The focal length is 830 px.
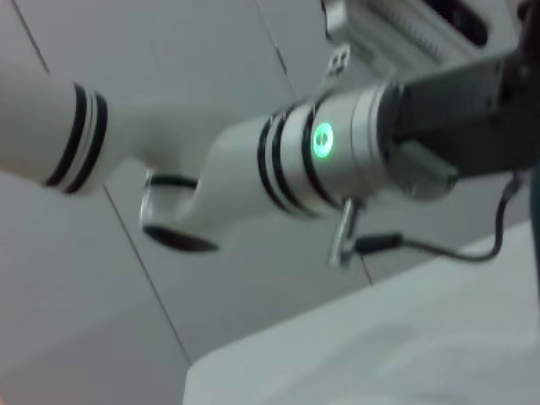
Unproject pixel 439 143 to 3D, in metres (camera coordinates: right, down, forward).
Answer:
(0.071, -0.025, 0.351)

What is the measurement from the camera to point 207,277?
5.236 ft

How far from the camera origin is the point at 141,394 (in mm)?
1673

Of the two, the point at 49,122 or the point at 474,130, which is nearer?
the point at 474,130

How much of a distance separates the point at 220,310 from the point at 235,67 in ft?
1.52

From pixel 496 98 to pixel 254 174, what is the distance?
0.14 m

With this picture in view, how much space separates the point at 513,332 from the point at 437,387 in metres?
0.08

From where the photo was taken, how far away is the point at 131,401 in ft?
5.50

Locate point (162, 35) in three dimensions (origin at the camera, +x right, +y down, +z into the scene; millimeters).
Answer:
(-188, -291, 1489)

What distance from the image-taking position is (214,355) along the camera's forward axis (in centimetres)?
75.5

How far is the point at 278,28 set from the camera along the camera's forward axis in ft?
4.83

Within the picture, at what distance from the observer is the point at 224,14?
1.47 meters

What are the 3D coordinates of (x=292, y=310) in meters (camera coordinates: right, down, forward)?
(0.043, 0.209, 1.605)

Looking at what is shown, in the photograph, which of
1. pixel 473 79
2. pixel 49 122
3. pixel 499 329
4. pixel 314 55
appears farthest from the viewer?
pixel 314 55

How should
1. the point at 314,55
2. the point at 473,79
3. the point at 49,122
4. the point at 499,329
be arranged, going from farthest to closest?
the point at 314,55 > the point at 499,329 > the point at 49,122 > the point at 473,79

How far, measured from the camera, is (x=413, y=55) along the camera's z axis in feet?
1.33

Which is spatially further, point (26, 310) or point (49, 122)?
point (26, 310)

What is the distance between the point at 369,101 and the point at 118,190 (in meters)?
1.23

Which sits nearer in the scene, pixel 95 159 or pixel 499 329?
pixel 95 159

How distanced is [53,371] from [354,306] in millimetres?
1072

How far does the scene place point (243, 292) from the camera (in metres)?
1.60

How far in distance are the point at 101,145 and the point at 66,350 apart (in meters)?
1.28

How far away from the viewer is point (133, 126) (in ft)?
1.49
